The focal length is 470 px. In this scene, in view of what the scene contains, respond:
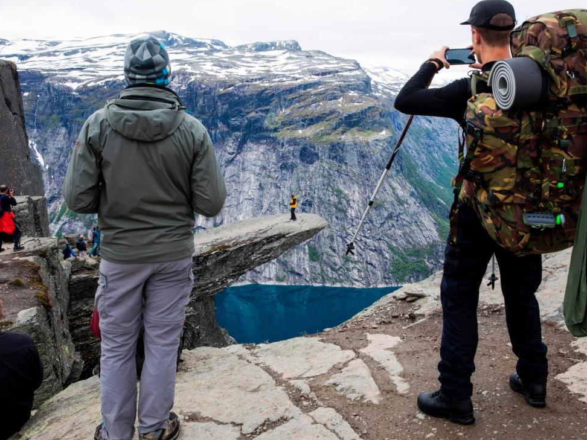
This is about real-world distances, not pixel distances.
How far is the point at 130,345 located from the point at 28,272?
435 inches

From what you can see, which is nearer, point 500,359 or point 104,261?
point 104,261

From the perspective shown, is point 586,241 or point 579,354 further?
point 579,354

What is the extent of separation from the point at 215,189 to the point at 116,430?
203 cm

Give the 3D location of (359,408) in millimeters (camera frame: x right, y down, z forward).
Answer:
(628, 1807, 4449)

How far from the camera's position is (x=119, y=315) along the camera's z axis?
3.62 m

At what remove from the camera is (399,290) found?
33.2 feet

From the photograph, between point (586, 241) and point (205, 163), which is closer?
point (586, 241)

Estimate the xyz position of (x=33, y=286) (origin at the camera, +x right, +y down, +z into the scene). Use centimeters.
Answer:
(-663, 170, 1229)

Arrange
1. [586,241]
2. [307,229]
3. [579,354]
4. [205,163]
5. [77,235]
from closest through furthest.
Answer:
1. [586,241]
2. [205,163]
3. [579,354]
4. [307,229]
5. [77,235]

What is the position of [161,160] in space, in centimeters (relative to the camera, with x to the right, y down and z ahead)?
(-97, -44, 349)

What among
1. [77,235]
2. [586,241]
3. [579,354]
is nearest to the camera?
[586,241]

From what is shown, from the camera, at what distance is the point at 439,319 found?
25.7 ft

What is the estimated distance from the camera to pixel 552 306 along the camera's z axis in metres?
7.12

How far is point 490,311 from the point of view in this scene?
782 centimetres

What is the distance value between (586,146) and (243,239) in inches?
1110

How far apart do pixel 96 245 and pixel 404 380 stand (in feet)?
94.2

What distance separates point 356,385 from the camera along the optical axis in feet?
16.5

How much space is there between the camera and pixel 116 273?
357cm

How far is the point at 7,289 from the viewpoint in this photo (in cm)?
1178

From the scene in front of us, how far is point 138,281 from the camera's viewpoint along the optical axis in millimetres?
3572

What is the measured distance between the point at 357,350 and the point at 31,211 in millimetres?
18901

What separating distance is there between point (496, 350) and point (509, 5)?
4.14 m
